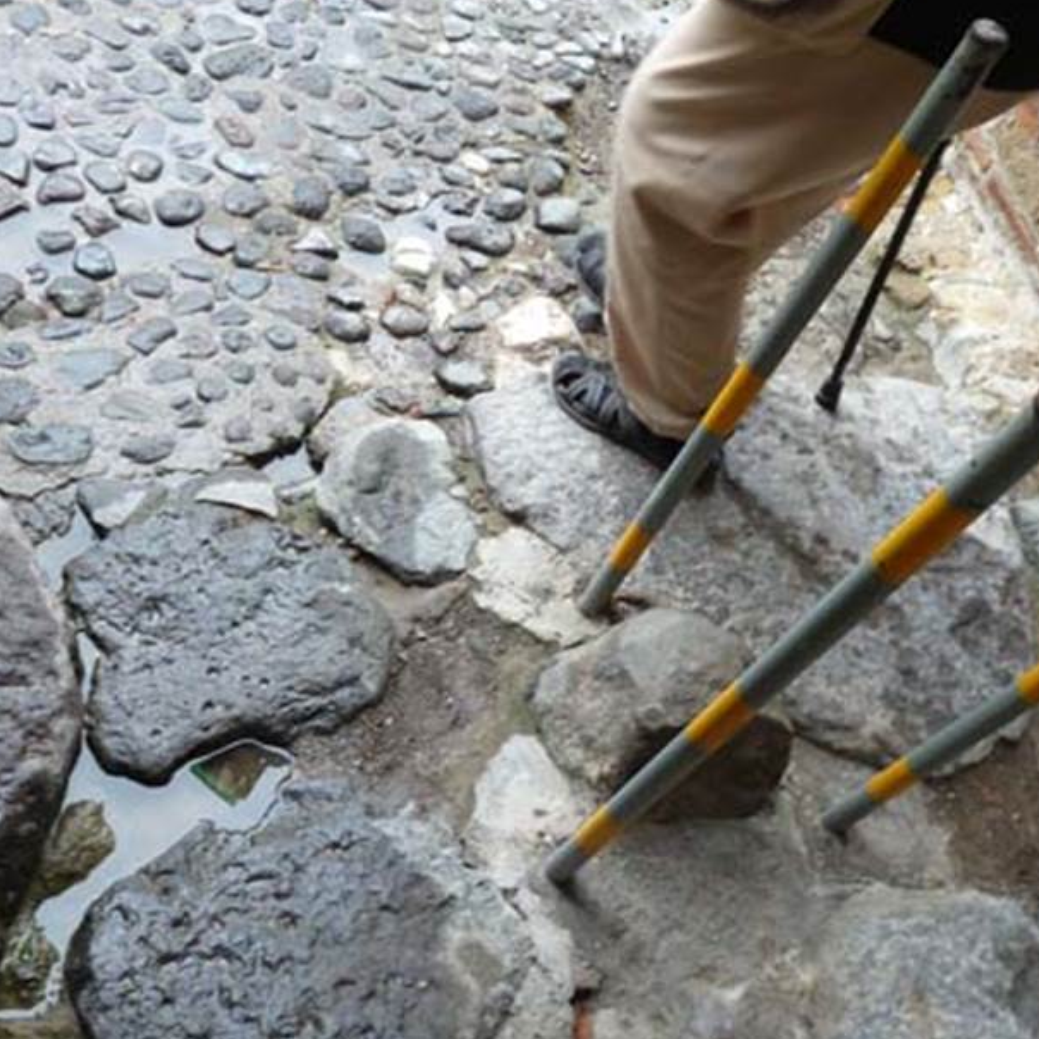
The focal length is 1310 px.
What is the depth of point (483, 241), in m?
2.568
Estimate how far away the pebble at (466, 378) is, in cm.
232.6
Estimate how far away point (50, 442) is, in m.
2.008
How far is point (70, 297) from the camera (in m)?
2.213
